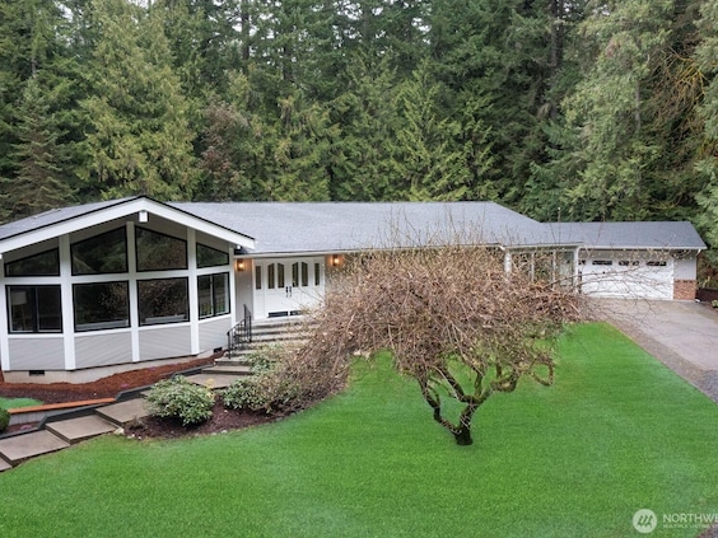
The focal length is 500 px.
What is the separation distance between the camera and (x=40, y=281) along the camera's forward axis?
10.9m

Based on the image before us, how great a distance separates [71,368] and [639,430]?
11380 millimetres

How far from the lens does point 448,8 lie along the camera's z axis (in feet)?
107

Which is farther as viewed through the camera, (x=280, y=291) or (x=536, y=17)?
(x=536, y=17)

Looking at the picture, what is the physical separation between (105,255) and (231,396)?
15.9 feet

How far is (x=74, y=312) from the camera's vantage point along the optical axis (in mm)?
11003

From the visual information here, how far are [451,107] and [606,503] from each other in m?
28.3

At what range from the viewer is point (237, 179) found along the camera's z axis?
86.1 feet

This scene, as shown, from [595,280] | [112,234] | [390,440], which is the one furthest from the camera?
[112,234]

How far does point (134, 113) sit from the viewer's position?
81.1ft

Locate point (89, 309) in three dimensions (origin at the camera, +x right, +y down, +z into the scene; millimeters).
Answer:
(-6169, 933, 11206)

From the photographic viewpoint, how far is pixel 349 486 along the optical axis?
6.53 metres

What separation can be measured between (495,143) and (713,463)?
25978mm

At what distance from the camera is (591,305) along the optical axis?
7.24 m

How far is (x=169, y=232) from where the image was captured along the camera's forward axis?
1201 cm

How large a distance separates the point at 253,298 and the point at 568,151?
65.5ft

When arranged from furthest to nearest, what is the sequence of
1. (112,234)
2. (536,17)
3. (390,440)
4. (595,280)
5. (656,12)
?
(536,17) → (656,12) → (112,234) → (390,440) → (595,280)

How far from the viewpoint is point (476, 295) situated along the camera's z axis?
5.88 meters

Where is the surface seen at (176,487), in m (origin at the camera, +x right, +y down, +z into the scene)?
(-2.41, 2.88, 6.48)

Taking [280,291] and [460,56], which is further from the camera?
[460,56]

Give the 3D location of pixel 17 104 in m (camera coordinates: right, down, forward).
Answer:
(-17.43, -8.37, 24.81)

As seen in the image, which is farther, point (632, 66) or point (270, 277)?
point (632, 66)

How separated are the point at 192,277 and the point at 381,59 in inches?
977
